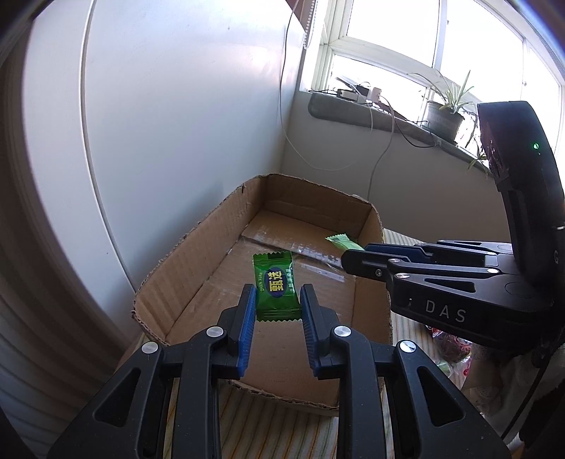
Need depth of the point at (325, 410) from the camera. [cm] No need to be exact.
Its depth is about 9cm.
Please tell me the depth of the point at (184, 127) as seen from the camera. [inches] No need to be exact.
7in or so.
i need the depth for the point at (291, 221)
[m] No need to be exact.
I'd estimate 0.32m.
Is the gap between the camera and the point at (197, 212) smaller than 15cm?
No.
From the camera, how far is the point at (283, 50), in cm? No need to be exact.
I'd say 33cm.
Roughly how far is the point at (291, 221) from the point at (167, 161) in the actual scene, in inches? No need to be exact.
That's roughly 8in.
